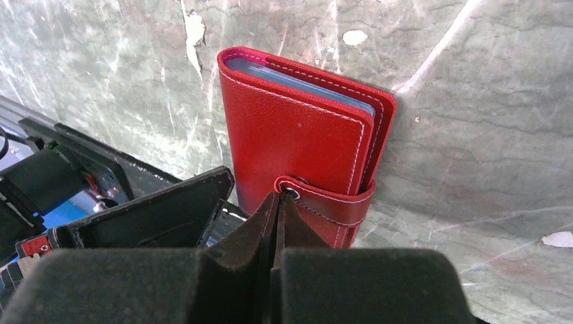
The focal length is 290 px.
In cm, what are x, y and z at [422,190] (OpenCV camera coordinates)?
(5.7, 1.3, 12.6)

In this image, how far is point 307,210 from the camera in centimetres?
14.5

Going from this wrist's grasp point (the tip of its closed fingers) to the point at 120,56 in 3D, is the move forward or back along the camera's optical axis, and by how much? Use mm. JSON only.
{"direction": "forward", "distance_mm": 37}

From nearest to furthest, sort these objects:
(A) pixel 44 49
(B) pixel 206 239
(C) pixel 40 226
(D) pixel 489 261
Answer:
(D) pixel 489 261 < (B) pixel 206 239 < (A) pixel 44 49 < (C) pixel 40 226

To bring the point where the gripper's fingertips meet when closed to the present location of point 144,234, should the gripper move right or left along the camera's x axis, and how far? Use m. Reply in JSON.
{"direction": "left", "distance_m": 0.070}

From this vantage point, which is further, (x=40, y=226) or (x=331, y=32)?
(x=40, y=226)

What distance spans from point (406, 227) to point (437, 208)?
0.022 meters

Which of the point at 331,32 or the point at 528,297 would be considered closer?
the point at 331,32

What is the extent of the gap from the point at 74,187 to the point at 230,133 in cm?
29.7

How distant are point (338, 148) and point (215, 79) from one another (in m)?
0.079

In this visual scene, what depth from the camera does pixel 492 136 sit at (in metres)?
0.099

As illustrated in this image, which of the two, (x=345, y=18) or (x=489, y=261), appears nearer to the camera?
(x=345, y=18)

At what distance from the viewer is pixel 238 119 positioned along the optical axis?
0.131 m

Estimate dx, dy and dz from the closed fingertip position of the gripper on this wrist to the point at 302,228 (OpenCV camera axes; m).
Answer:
(0.009, 0.003, -0.054)

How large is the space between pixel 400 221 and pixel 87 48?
0.754 feet

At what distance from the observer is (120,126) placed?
24.8cm

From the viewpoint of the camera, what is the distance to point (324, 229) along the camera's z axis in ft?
0.495

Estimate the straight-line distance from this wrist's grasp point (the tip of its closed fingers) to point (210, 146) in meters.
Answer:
0.071

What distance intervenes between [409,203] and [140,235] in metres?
0.133

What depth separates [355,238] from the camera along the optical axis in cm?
17.0

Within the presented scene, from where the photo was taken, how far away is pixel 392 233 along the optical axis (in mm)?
152

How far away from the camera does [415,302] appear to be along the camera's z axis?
0.029 m

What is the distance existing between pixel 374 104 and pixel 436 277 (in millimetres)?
87

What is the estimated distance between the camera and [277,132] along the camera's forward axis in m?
0.124

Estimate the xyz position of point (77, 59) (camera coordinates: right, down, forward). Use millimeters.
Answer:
(-162, -76, 218)

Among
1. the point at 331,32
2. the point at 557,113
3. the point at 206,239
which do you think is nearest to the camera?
the point at 557,113

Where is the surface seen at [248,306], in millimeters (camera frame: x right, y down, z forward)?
(-8, 28, 56)
